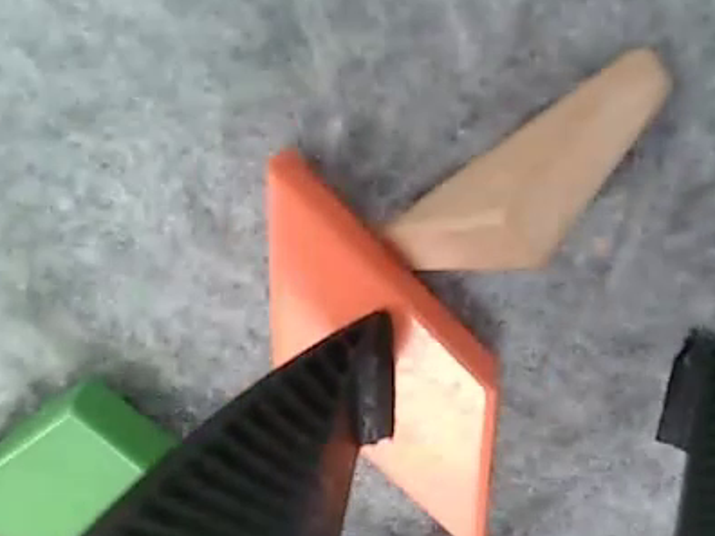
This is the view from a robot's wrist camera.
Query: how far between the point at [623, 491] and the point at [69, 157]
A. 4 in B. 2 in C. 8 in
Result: A
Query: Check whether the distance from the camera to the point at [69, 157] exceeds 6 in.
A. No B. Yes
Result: A
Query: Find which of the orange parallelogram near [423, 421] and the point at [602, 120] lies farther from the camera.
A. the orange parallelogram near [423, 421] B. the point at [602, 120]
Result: A
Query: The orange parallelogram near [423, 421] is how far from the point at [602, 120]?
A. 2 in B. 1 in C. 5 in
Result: A
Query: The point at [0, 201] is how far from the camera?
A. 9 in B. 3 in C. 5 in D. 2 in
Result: C
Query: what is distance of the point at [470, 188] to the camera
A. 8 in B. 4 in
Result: B
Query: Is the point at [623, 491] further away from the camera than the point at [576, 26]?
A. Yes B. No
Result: A
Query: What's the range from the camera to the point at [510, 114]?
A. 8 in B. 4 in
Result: B
